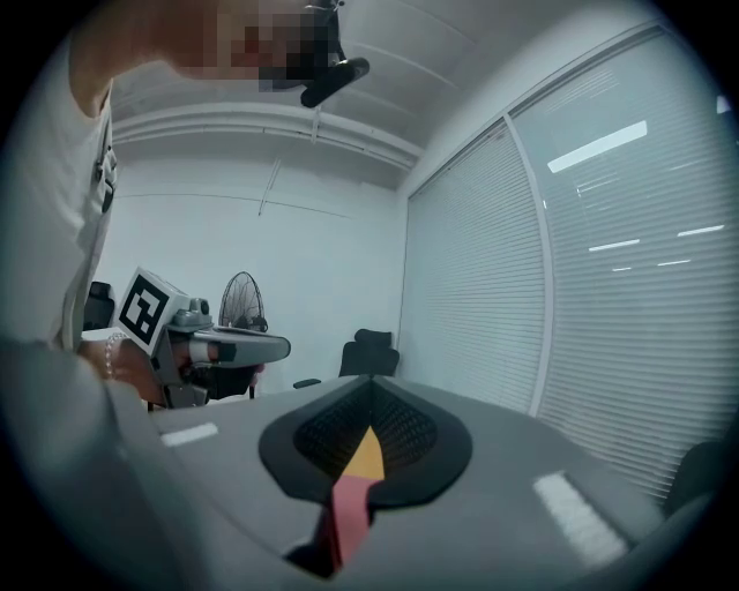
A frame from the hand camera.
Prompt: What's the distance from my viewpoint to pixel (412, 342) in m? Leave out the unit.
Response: 1.27

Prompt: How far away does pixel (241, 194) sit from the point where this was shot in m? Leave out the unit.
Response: 1.34

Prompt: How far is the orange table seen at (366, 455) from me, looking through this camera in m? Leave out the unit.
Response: 0.52

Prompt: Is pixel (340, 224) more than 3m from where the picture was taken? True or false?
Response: False.

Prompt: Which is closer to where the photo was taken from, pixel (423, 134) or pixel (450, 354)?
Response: pixel (450, 354)

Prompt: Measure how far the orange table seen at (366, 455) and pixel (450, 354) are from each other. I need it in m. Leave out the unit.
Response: 0.67

